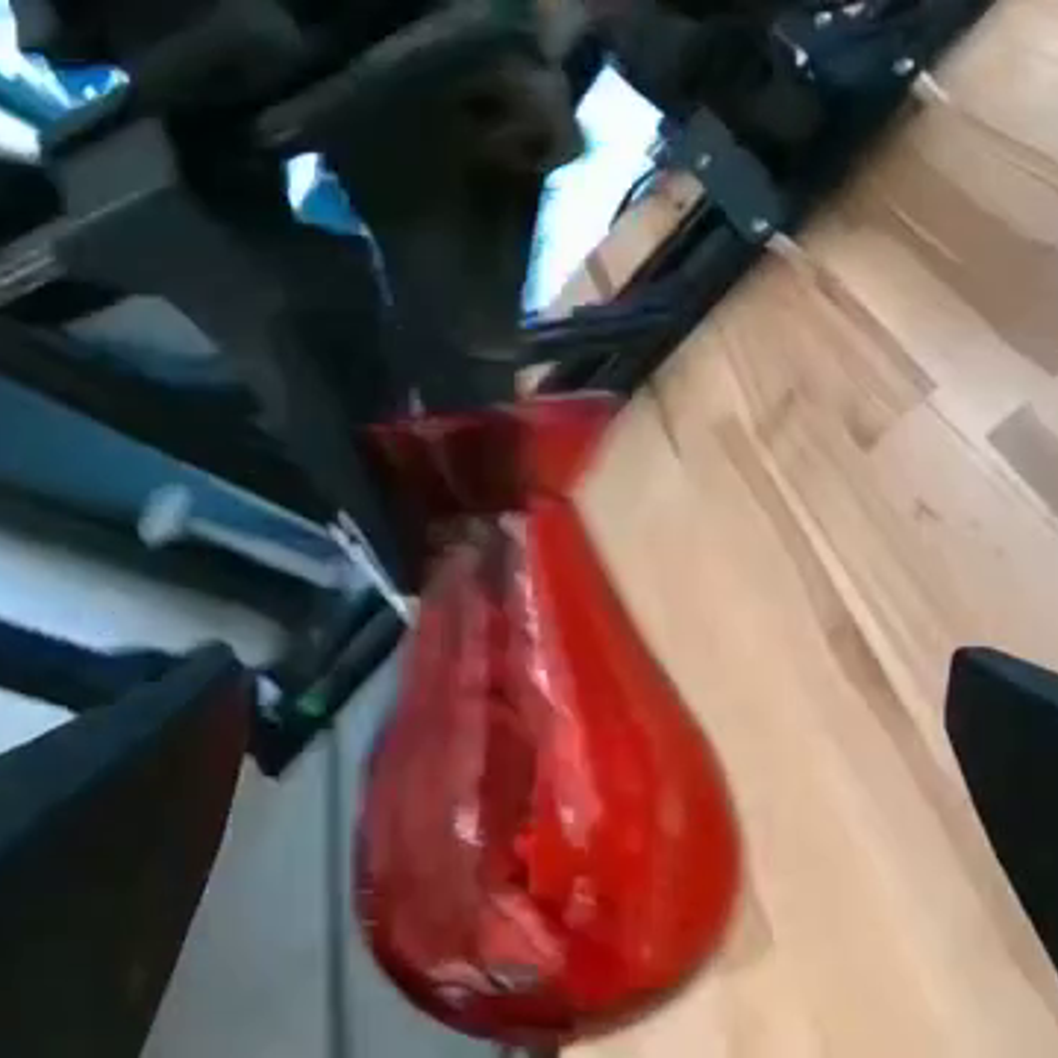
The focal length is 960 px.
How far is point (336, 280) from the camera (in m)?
0.170
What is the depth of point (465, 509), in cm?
15.4
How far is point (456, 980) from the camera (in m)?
0.142
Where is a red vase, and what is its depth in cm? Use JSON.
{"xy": [545, 856], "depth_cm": 14.3}
